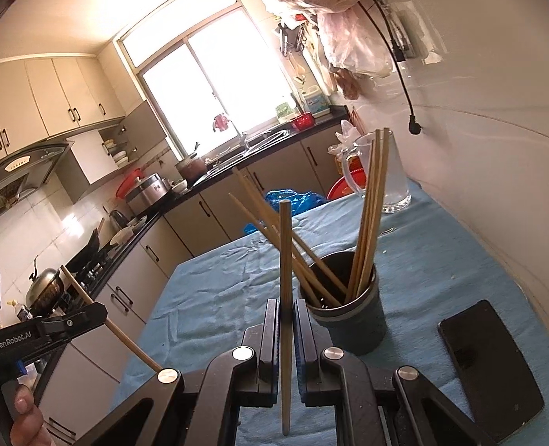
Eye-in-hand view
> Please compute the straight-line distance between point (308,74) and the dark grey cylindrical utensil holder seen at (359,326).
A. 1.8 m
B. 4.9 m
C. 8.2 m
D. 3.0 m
A. 1.8 m
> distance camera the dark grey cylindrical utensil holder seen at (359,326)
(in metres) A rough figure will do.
0.2 m
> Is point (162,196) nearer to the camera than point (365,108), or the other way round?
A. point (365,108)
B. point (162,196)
A. point (365,108)
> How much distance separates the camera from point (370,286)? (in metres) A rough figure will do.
0.2 m
